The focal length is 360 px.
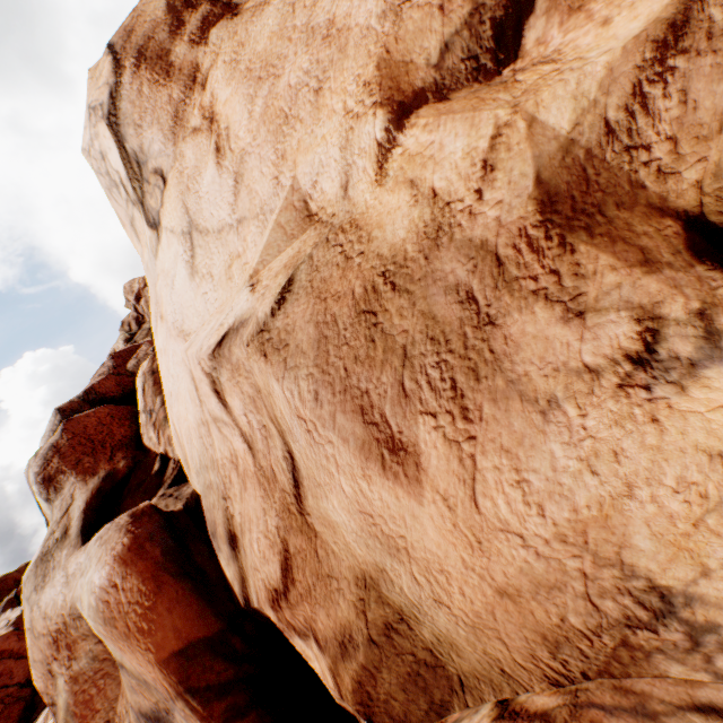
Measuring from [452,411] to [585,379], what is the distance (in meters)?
0.79

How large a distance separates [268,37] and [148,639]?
790 cm

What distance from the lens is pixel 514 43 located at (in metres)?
2.83

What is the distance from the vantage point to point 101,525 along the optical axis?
8.08 meters

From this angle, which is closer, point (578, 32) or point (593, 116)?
point (593, 116)

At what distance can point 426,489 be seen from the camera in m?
2.54

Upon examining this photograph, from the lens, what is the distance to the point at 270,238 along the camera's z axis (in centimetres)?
402

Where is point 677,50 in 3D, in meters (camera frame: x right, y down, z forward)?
(1.75, -1.72, 2.00)

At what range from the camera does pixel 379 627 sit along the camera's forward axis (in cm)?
317

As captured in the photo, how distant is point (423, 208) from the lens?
2.86 metres

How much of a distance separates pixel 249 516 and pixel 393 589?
181 centimetres

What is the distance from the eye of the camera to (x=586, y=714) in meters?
2.00

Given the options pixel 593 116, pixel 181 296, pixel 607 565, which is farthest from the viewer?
pixel 181 296

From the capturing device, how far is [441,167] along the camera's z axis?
110 inches

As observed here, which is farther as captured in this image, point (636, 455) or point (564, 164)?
point (564, 164)

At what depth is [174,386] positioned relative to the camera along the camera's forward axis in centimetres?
621

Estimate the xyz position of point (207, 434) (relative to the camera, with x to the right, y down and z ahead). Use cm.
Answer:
(-193, 91, 452)

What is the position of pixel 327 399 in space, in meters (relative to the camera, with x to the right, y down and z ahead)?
(-0.27, 0.30, 2.84)

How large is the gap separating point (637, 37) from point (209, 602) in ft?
22.5

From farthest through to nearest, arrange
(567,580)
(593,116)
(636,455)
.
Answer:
(593,116), (567,580), (636,455)

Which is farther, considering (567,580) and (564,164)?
(564,164)

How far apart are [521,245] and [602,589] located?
2.06m

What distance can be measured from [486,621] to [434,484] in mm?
999
